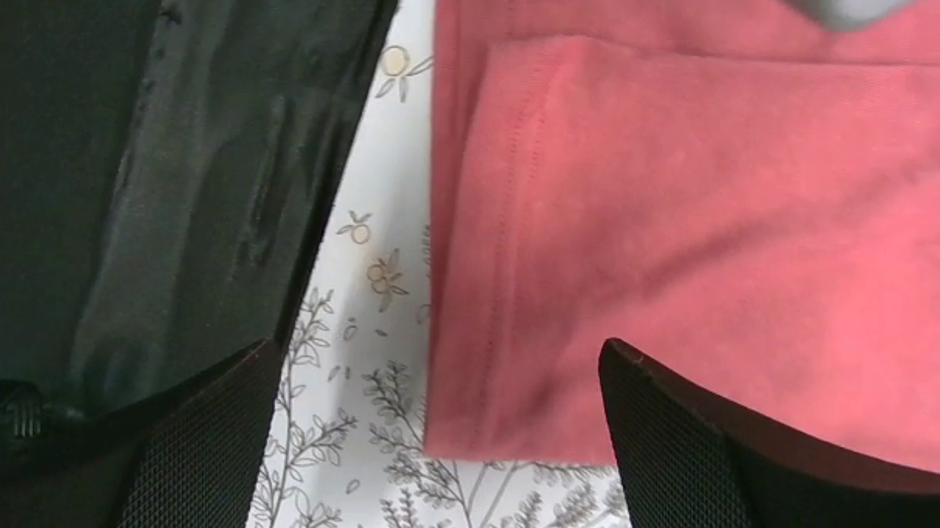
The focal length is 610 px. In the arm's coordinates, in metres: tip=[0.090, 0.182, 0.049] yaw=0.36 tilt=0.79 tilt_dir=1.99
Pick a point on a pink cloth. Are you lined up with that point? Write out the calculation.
Pink cloth: pixel (699, 182)
Where the gripper would land if lowered straight down: (444, 331)
Error right in the picture ≈ 0.073 m
Error up in the picture ≈ 0.044 m
Picture right, in the arm's axes = (cos(yaw), sin(yaw)) = (cos(0.36), sin(0.36)) = (0.936, 0.352)
Picture up, in the arm's axes = (-sin(yaw), cos(yaw)) = (-0.352, 0.936)
Move = error right × picture right + error up × picture up = 0.073 × (0.936, 0.352) + 0.044 × (-0.352, 0.936) = (0.053, 0.067) m
Goal = tip + move = (0.090, 0.182) + (0.053, 0.067) = (0.143, 0.249) m
Distance to move = √(0.053² + 0.067²) = 0.085 m
Lined up (within 0.02 m)? 0.085 ≥ 0.02, so no
